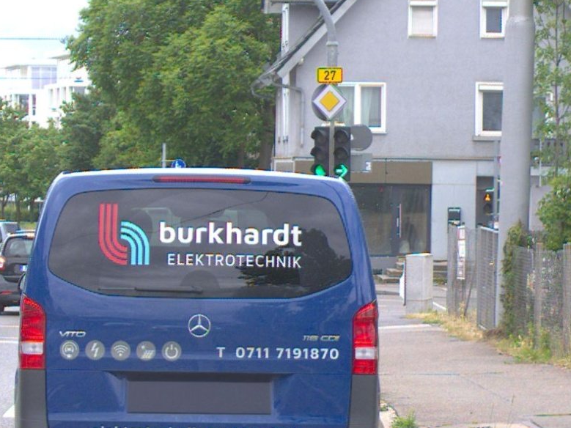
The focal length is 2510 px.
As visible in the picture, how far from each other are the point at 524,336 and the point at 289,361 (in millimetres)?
20897

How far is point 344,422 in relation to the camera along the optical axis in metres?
12.0

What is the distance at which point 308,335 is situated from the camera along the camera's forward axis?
12.0 meters

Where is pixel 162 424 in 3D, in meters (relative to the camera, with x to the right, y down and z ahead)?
(-0.59, 0.99, 11.93)

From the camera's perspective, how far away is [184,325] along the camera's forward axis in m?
12.0

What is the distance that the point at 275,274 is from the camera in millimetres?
11974

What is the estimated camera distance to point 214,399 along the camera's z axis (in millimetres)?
12095

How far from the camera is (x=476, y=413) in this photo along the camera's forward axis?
20.9 meters

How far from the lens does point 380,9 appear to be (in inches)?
2948

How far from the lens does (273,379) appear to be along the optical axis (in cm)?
1195

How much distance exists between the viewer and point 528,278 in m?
32.6

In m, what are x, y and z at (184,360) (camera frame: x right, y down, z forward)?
(-0.48, 0.69, 11.91)

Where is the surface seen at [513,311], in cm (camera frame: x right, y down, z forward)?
(325, 138, 3590)
